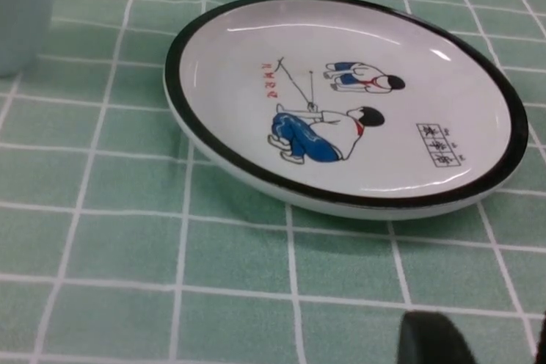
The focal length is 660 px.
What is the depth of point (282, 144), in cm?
33.3
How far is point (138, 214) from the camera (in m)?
0.291
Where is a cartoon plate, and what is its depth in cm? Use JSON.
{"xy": [347, 103], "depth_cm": 36.3}
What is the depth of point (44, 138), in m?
0.317
